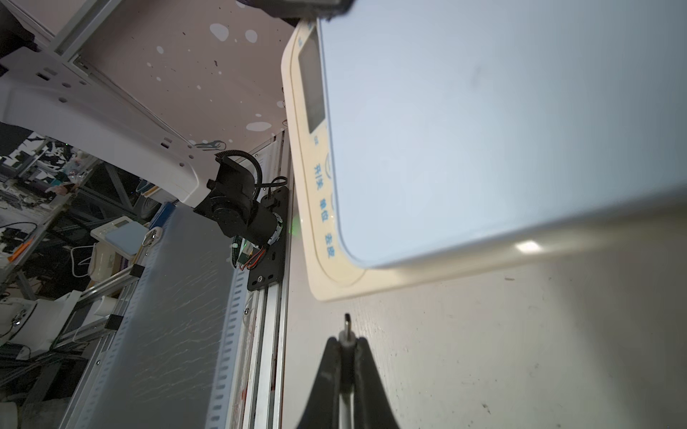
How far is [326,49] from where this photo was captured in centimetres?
8.5

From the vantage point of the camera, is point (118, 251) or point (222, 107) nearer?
point (222, 107)

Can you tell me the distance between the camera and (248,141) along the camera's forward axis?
0.682 metres

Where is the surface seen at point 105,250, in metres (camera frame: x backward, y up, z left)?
(-0.939, -0.138, 0.938)

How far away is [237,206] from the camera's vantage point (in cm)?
36.9

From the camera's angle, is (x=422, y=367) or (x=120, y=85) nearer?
(x=422, y=367)

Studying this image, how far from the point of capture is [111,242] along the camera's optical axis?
37.01 inches

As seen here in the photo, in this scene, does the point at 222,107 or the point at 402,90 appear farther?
the point at 222,107

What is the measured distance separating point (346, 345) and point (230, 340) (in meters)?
0.380

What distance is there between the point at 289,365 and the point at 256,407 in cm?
6.5

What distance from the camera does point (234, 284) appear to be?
44.5 centimetres

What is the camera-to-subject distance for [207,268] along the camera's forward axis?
51.4 centimetres

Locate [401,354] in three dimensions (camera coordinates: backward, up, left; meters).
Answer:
(-0.258, -0.142, -0.060)

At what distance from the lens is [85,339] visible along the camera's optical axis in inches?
23.60

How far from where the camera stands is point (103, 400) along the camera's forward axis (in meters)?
0.472

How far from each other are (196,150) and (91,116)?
0.362 feet

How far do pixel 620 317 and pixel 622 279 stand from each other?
0.030 meters

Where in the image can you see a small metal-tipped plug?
(347, 326)
